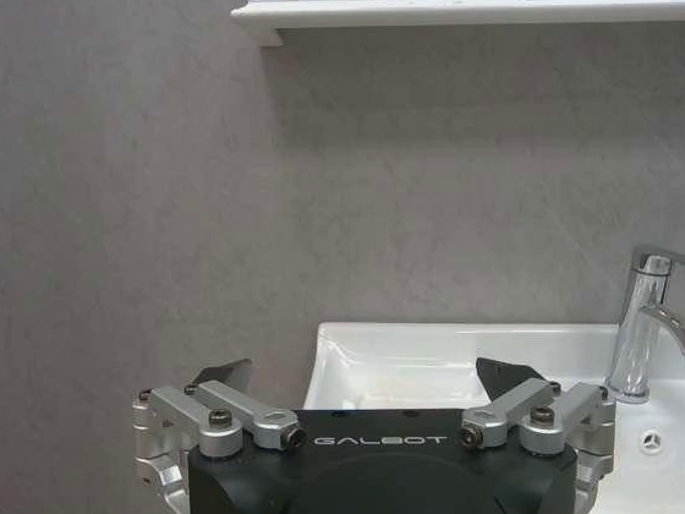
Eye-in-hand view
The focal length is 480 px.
If I drew a straight line from the surface at (32, 468) to the surface at (165, 93), how long would it be? Roughly is fine.
Approx. 623 mm
Find the distance between the surface at (165, 93) and the camera. Roughly is fine.
Approx. 615 mm
Does the surface at (32, 468) lie farther from the camera than the surface at (565, 203)? True or false?
True
Is the gap between the camera and the surface at (219, 116) smaller than 490 mm? True or false?
False
Give me the depth of the surface at (683, 289). Roughly is fine.
Approx. 641 mm
